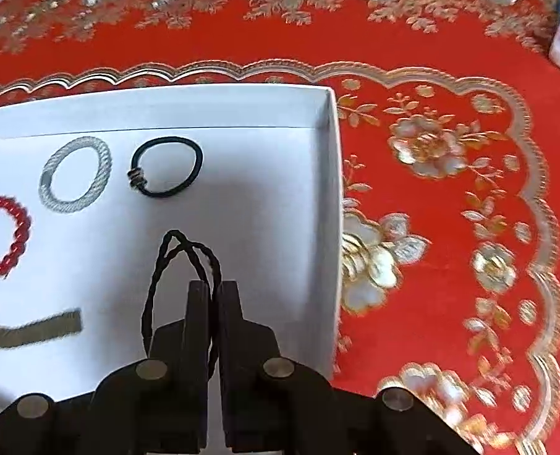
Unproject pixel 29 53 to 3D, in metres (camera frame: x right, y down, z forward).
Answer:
(-0.261, -0.186, 0.310)

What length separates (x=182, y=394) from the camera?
0.076m

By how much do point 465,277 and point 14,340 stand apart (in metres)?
0.257

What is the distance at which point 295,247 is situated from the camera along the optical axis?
0.196 m

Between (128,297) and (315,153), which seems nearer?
(128,297)

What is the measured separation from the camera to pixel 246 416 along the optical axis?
73mm

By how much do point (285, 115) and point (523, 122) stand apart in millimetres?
168

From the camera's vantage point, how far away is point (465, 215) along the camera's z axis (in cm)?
19.7

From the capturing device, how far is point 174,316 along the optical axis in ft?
0.607

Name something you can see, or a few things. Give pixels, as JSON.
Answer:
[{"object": "black twisted cord bracelet", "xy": [178, 253]}]

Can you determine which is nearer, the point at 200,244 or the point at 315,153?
the point at 200,244

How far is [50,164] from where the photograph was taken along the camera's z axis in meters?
0.229

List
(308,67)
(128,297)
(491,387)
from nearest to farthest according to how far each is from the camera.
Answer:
(491,387) < (128,297) < (308,67)

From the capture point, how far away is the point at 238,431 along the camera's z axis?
0.229 ft

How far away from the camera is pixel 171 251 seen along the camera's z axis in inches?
7.84

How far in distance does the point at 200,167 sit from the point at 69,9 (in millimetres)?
310

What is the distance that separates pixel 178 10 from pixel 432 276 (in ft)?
0.987

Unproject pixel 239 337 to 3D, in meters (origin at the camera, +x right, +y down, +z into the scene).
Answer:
(-0.010, 0.029, 0.096)
